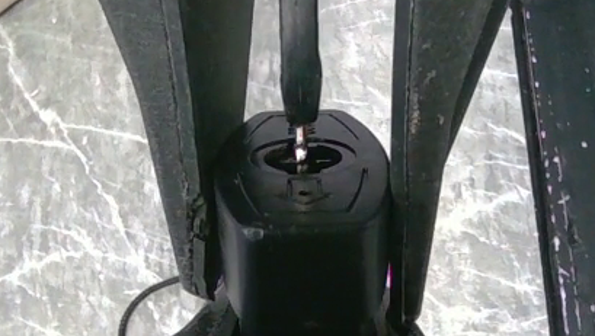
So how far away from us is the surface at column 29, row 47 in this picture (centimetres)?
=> 65.8 centimetres from the camera.
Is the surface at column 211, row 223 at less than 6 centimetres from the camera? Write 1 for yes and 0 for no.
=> 0
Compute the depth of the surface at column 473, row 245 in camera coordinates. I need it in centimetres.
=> Around 45.0 centimetres.
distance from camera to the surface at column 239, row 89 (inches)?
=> I'd say 5.0 inches.
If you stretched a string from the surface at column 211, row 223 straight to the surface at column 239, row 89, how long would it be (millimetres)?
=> About 31 millimetres, straight-line.
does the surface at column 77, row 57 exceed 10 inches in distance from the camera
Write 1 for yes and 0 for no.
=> 1
